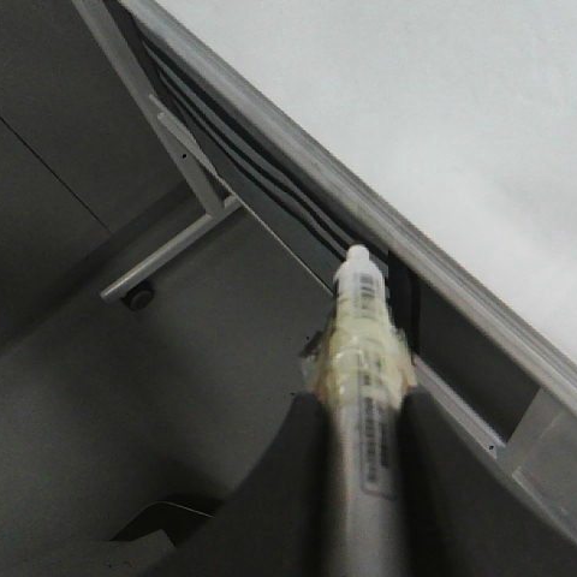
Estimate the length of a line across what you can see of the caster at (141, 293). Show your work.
Actual size ≈ 6.2 cm
Edge pixels: (128, 307), (150, 285)
Size in pixels = √((150 − 128)² + (307 − 285)²) = 31 px
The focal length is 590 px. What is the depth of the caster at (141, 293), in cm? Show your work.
Distance from the camera = focal length × actual size ÷ size in pixels = 590 × 6.2 ÷ 31 = 118.0 cm
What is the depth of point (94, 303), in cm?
125.2
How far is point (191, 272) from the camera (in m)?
1.255
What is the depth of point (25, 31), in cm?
79.3
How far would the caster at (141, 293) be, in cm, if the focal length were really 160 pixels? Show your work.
Distance from the camera = focal length × actual size ÷ size in pixels = 160 × 6.2 ÷ 31 = 32.0 cm
